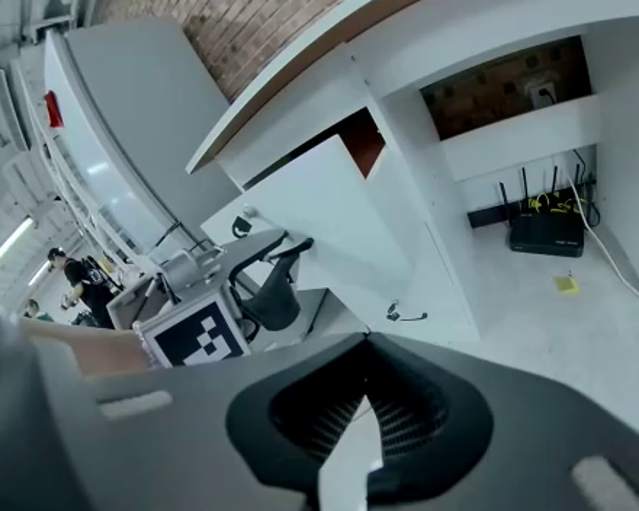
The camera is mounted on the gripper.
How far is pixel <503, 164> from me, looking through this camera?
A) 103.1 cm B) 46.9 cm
B
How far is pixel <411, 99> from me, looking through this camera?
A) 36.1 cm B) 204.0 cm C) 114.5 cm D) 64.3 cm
A
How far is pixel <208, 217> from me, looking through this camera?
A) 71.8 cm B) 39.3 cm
A
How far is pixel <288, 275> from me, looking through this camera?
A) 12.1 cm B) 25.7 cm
B
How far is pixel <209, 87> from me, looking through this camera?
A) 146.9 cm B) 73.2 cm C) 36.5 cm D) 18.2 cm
B
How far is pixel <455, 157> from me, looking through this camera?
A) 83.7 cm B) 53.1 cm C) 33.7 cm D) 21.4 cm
B
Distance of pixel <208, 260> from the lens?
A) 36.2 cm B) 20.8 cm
B
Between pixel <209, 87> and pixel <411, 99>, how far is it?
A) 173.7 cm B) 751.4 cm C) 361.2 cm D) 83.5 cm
D
